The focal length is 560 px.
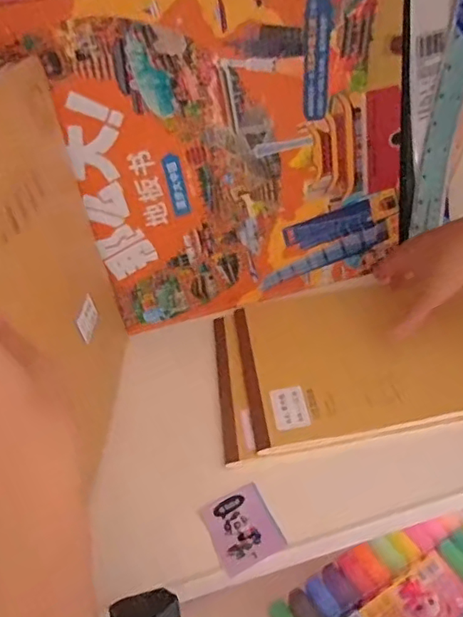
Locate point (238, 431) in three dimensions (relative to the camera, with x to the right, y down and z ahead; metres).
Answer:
(0.006, 0.095, 0.436)

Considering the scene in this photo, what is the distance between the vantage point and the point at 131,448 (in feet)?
1.49

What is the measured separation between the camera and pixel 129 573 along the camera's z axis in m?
0.36

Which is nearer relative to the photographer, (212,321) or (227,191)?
(227,191)

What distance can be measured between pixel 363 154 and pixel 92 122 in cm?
23.2

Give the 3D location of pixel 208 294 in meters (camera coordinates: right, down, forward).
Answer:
(-0.021, -0.014, 0.556)

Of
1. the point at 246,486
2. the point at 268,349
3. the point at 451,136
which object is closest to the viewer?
the point at 246,486

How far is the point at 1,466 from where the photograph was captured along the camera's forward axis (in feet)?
0.83

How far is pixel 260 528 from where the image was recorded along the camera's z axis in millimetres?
373

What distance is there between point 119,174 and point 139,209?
0.04 meters

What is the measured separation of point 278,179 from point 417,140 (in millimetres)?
144

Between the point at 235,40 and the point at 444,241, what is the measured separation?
220 mm

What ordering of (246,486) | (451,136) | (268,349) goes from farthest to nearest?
1. (451,136)
2. (268,349)
3. (246,486)

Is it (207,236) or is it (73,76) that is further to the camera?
(207,236)

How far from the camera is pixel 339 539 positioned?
1.201 ft

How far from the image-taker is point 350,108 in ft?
1.56

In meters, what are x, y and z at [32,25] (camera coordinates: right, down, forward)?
(-0.135, -0.195, 0.404)

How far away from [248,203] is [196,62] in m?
0.13

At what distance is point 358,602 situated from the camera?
0.62m

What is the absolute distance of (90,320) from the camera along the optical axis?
45.9 cm

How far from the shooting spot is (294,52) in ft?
1.45

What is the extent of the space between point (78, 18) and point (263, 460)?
0.34 metres

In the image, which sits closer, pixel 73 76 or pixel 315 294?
pixel 73 76
